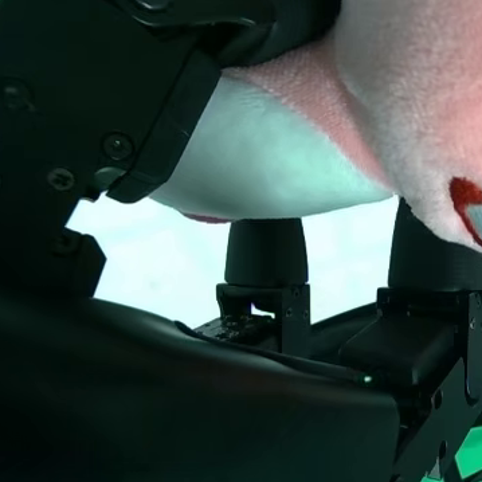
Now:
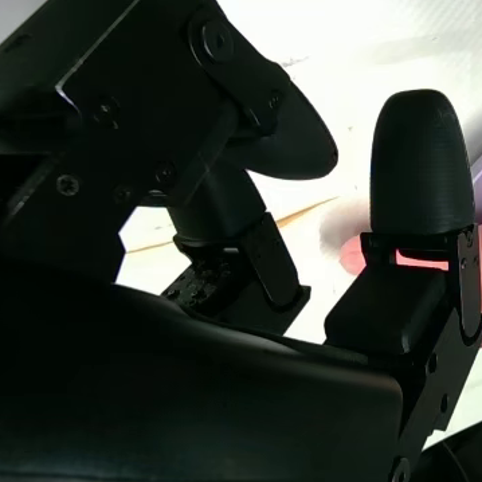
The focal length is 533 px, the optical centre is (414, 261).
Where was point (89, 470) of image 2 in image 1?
on the gripper
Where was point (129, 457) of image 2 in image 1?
on the gripper
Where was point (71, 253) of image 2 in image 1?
on the gripper
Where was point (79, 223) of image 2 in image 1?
on the gripper
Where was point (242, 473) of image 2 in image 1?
on the gripper
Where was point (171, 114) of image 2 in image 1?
on the gripper
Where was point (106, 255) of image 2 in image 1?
on the gripper
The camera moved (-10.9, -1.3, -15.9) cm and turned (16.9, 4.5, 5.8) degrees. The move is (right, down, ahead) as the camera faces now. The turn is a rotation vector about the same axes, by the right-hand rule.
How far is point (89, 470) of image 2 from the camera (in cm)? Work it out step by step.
Same point in image 1: it moves with the camera, so can't triangulate
Depth by eye ~ 5.1 cm
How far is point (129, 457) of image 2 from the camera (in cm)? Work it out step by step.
Same point in image 1: it moves with the camera, so can't triangulate
Depth by eye ~ 5.4 cm
